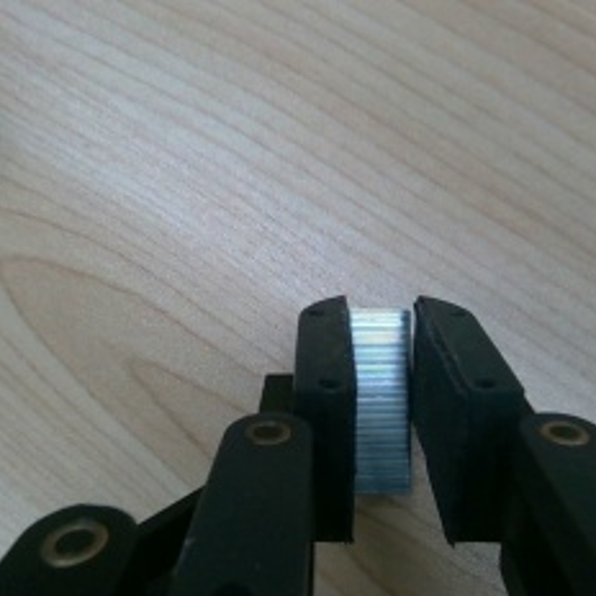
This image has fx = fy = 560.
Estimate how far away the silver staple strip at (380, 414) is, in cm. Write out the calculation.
Actual span ≈ 3.2 cm
Edge pixels: (380, 309), (380, 491)
Span in the image = 491 − 309 = 182 px
Distance from the camera = focal length × actual span / span in the image = 560 × 3.2 / 182 = 9.8 cm
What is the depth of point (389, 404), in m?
0.094
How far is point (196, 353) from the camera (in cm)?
12.0
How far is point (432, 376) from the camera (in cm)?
8.5
